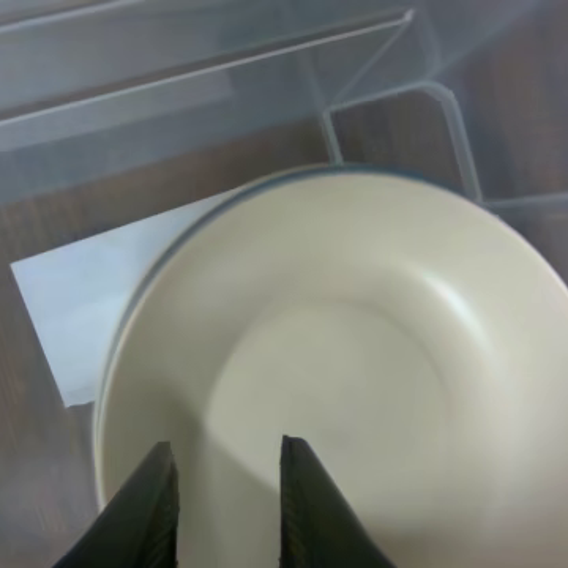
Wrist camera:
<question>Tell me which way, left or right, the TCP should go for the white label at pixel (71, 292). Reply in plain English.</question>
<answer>Aligning the TCP with the white label at pixel (71, 292) requires a shift to the left.</answer>
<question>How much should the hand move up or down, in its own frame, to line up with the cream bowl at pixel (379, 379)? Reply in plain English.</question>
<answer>In gripper coordinates, the vertical correction needed to align with the cream bowl at pixel (379, 379) is 7.1 centimeters down.</answer>
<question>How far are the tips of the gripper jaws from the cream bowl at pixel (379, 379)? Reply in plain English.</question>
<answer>The straight-line distance between the gripper tips and the cream bowl at pixel (379, 379) is 16.6 centimeters.</answer>
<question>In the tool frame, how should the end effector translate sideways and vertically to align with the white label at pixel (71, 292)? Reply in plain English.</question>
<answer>The sideways and vertical offset from the gripper's axis to the white label at pixel (71, 292) is 6.8 centimeters left and 3.1 centimeters down.</answer>
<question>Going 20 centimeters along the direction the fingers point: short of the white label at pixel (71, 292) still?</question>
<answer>no</answer>
